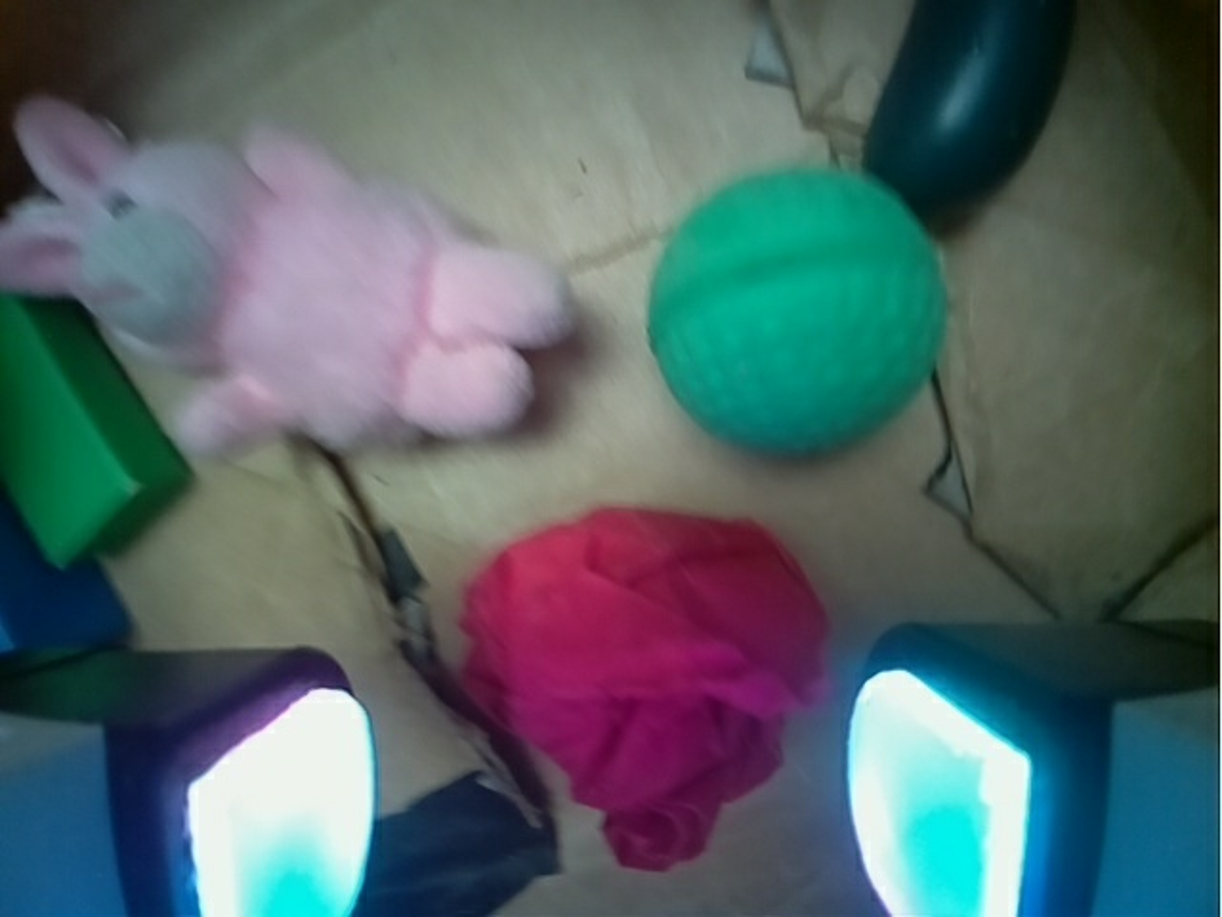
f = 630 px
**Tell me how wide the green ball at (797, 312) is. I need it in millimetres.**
It's about 37 millimetres across.

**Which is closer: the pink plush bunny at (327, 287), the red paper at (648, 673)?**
The red paper is the nearer one.

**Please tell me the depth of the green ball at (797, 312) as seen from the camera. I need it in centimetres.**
Close to 7.3 centimetres.

